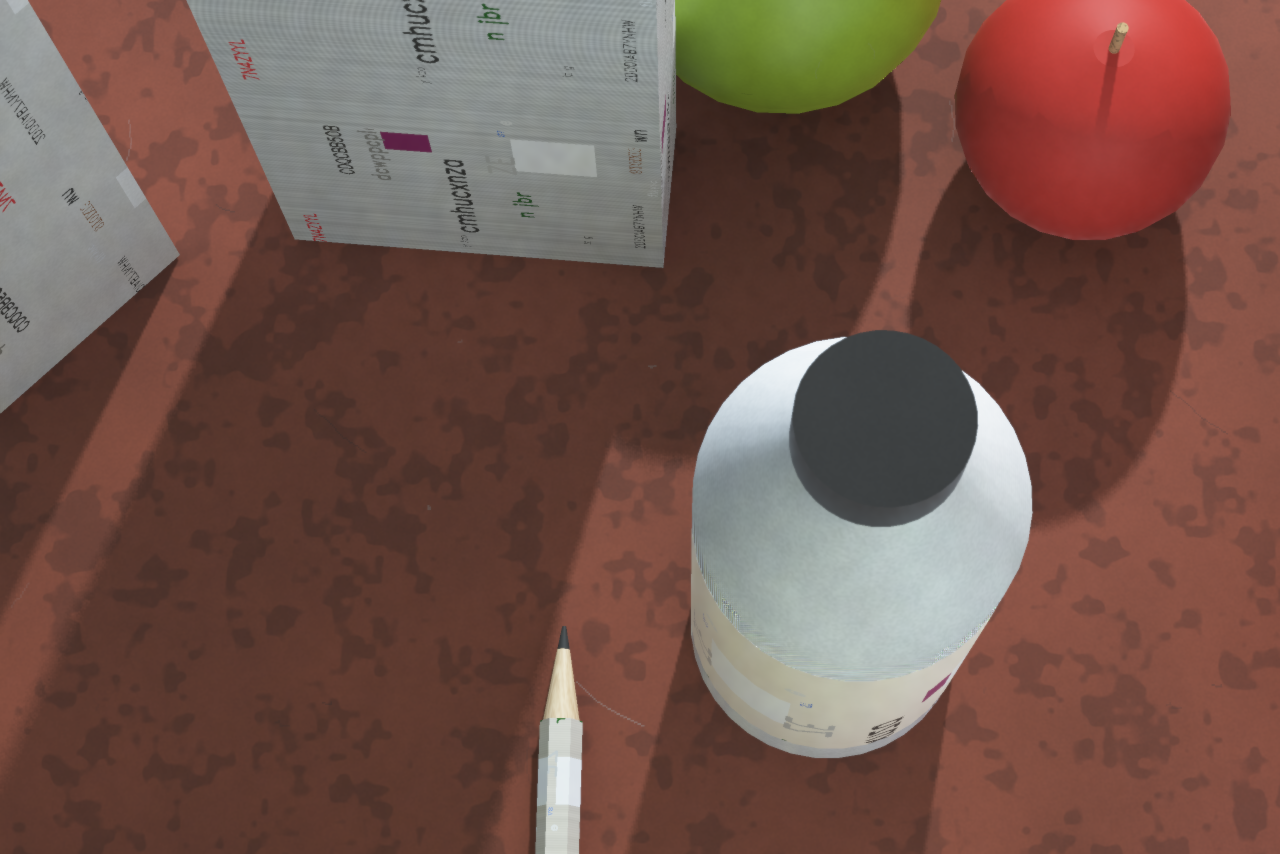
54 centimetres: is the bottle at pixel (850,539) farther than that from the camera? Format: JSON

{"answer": false}

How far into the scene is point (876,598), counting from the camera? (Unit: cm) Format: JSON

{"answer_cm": 39}

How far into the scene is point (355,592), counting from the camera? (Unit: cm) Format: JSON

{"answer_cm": 53}

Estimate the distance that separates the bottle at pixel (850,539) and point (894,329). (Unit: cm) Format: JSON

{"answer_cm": 17}

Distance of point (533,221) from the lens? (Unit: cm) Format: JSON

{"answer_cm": 53}

